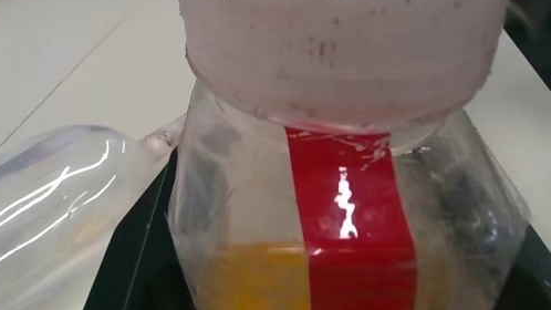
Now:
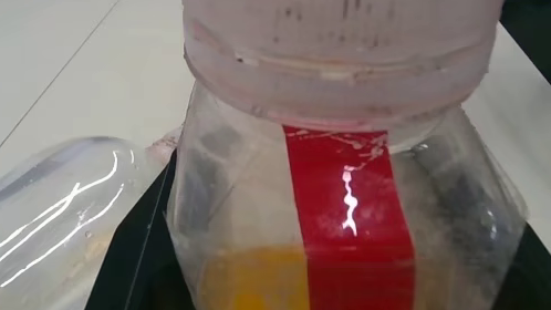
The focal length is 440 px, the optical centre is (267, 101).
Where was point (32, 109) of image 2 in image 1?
[41, 105]
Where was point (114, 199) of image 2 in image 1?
[105, 188]
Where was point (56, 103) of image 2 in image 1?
[65, 100]
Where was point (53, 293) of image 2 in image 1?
[38, 275]
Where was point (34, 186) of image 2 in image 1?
[26, 168]
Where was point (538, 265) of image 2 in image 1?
on the gripper
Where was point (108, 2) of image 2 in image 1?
[124, 9]
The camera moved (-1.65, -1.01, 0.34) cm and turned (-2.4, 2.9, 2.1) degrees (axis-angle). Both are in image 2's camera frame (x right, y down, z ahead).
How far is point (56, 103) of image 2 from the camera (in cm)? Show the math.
In image 1: (65, 100)
Lens distortion: small
Without the rotation = (65, 100) rotated by (2.4, -2.9, -2.1) degrees = (37, 89)
Disparity in x = 37 - 56 = -19 px
Pixels from centre = 37 - 267 = -230 px
Depth = (focal length * move right - pixels from centre * move ahead) / disparity = (440 * (-1.65) - (-230) * 0.34) / (-19) = (-726 - (-78.2)) / (-19) = -647.8 / (-19) = 34.1 cm
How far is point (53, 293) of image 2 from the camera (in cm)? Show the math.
In image 1: (38, 275)
Lens distortion: small
Without the rotation = (38, 275) rotated by (2.4, -2.9, -2.1) degrees = (19, 267)
Disparity in x = 19 - 53 = -34 px
Pixels from centre = 19 - 267 = -248 px
Depth = (focal length * move right - pixels from centre * move ahead) / disparity = (440 * (-1.65) - (-248) * 0.34) / (-34) = (-726 - (-84.32)) / (-34) = -641.68 / (-34) = 18.9 cm
